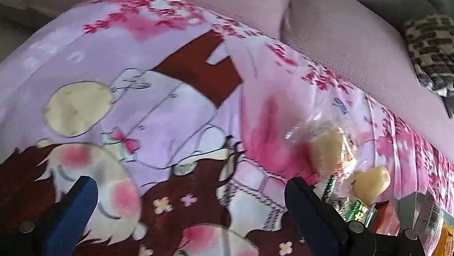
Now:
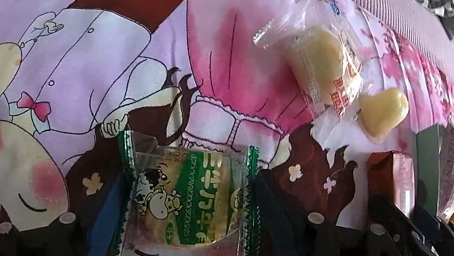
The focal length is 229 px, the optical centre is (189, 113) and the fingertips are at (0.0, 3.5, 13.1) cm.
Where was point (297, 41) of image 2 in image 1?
[315, 138]
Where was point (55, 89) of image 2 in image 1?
[144, 132]
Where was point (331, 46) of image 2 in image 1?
[337, 141]
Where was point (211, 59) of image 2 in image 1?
[254, 133]
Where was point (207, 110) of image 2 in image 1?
[248, 167]
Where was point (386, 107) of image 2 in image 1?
[372, 181]
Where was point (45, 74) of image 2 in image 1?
[136, 119]
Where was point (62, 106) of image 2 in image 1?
[148, 146]
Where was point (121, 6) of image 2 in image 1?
[195, 82]
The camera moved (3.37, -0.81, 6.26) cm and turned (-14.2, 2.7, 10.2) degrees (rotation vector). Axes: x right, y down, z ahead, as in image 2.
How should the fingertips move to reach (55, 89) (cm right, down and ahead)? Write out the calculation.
In image 1: (144, 132)
Lens distortion: too large to triangulate
Depth ≈ 12.1 cm
Right of the camera ≈ -8.1 cm
Down from the camera ≈ -1.5 cm
From the fingertips = (right, down, depth) − fingertips = (-8.1, -1.5, 12.1) − (0.0, 3.5, 13.1) = (-8.1, -5.0, -1.0) cm
Between the fingers? no
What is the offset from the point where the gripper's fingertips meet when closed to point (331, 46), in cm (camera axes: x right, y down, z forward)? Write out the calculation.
In image 1: (337, 141)
Lens distortion: too large to triangulate
Depth ≈ 11.3 cm
Right of the camera ≈ 8.4 cm
Down from the camera ≈ -4.0 cm
From the fingertips = (right, down, depth) − fingertips = (8.4, -4.0, 11.3) − (0.0, 3.5, 13.1) = (8.4, -7.5, -1.8) cm
Between the fingers? no
